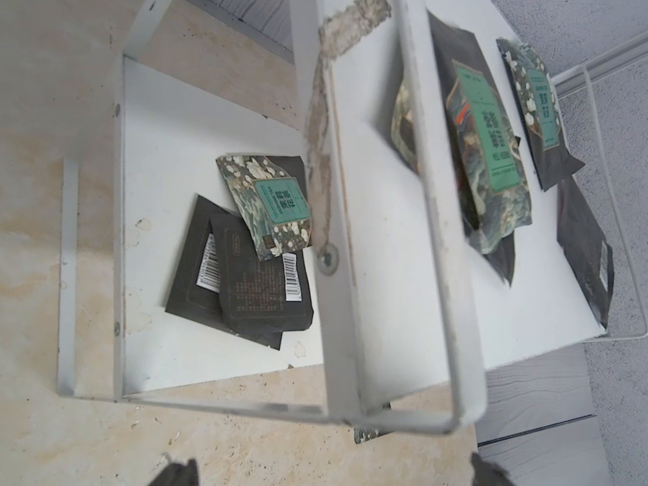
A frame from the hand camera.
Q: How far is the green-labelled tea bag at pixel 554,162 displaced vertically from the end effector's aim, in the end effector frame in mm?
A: Target offset 35 mm up.
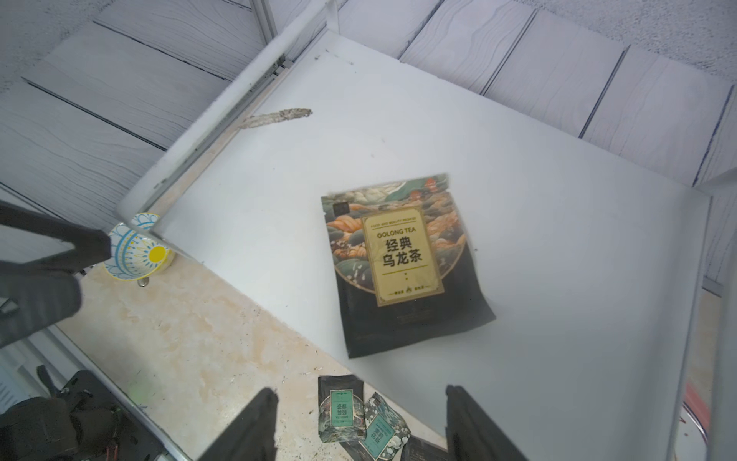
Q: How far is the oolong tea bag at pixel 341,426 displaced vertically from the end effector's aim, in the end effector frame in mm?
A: Target offset 336 mm down.
